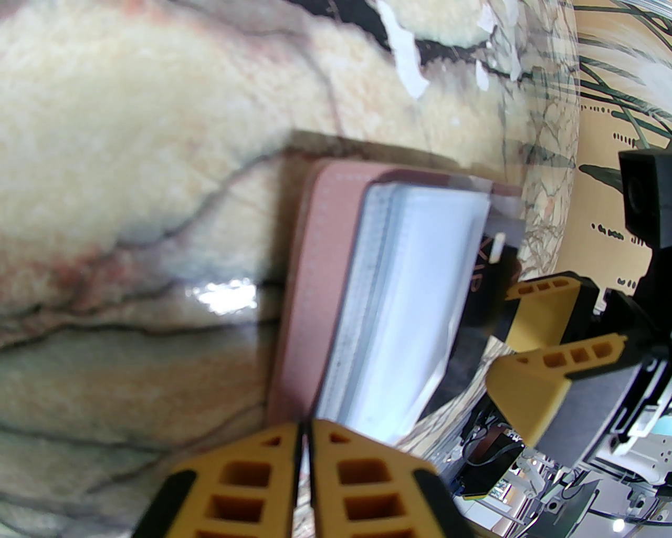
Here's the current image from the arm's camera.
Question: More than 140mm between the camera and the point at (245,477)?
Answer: no

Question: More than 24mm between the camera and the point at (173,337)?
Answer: yes

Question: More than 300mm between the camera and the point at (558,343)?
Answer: no

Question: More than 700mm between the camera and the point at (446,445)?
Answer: no

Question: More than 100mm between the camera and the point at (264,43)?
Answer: no

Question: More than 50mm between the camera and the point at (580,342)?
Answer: yes

